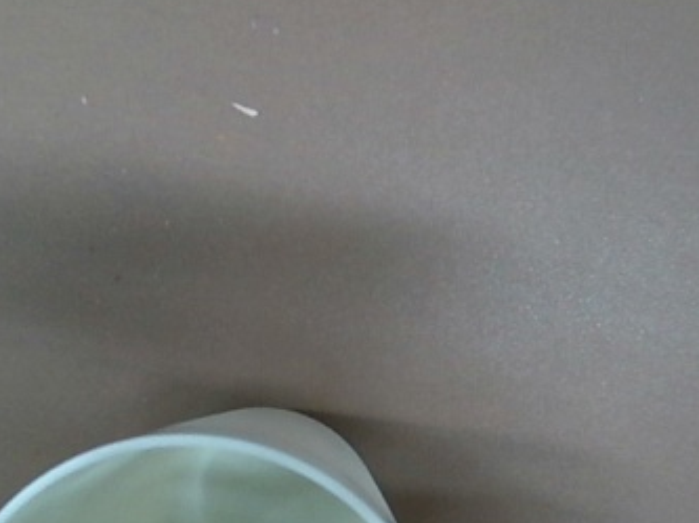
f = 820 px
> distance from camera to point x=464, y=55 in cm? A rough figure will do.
Roughly 20 cm
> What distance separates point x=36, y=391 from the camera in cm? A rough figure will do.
Roughly 20 cm
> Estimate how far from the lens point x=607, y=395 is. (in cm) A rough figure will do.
Roughly 20 cm
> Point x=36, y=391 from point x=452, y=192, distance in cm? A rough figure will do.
Roughly 11 cm
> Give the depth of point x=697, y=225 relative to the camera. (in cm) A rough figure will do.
Roughly 20 cm
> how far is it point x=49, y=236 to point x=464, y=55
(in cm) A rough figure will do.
Roughly 11 cm
